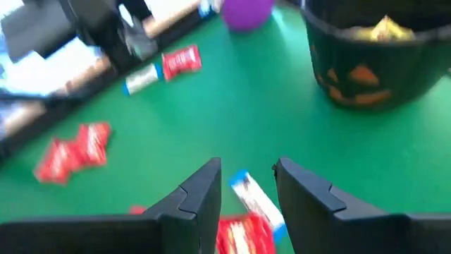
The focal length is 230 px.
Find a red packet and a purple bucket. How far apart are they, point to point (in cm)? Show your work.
Red packet: at (182, 61), depth ~ 48.4 cm
Purple bucket: at (246, 13), depth ~ 45.0 cm
Offset across the image ~ 15.9 cm
Depth offset = 48.4 - 45.0 = 3.4 cm
Straight-line distance = sqrt(offset across the image**2 + depth offset**2) = sqrt(15.9**2 + 3.4**2) = 16.3 cm
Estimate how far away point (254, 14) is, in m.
0.45
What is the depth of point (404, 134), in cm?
28.1
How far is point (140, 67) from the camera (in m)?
0.54
